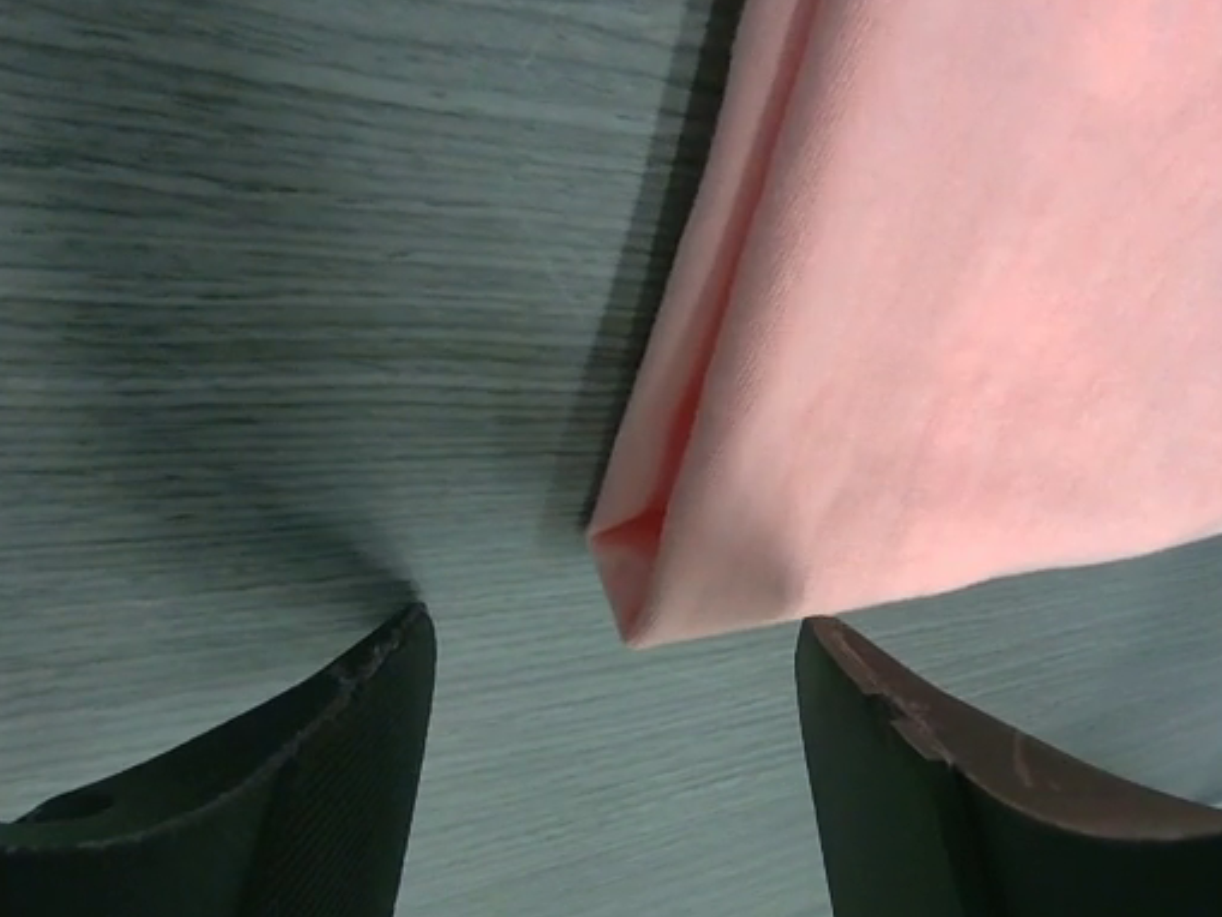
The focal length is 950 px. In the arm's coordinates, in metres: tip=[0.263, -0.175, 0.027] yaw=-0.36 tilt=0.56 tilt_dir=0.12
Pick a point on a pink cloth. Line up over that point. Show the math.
Pink cloth: pixel (1038, 286)
Spot straight below the gripper: (616, 617)
Gap right in the picture ≈ 0.080 m
Gap up in the picture ≈ 0.041 m
Picture right, in the arm's axes = (cos(yaw), sin(yaw)) = (cos(-0.36), sin(-0.36)) = (0.936, -0.352)
Picture up, in the arm's axes = (-sin(yaw), cos(yaw)) = (0.352, 0.936)
Move = gap right × picture right + gap up × picture up = 0.080 × (0.936, -0.352) + 0.041 × (0.352, 0.936) = (0.089, 0.010) m
New position = tip + move = (0.263, -0.175) + (0.089, 0.010) = (0.352, -0.165) m
Distance to move = √(0.089² + 0.010²) = 0.090 m
Lined up before the move (within 0.02 m)? 0.090 ≥ 0.02, so no
